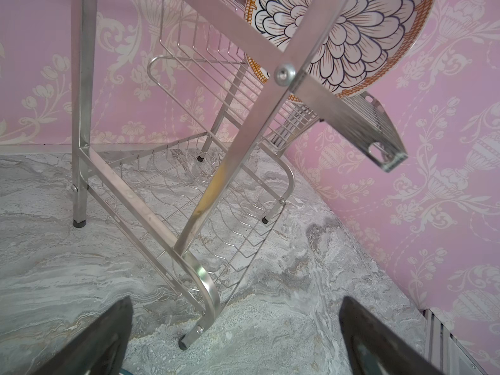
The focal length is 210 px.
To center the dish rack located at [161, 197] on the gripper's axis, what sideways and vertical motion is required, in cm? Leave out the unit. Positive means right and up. (-14.8, -12.6)
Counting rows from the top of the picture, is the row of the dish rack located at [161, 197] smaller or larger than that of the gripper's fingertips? smaller
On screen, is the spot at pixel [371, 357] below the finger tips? yes
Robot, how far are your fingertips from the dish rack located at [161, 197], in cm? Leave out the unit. 37.5
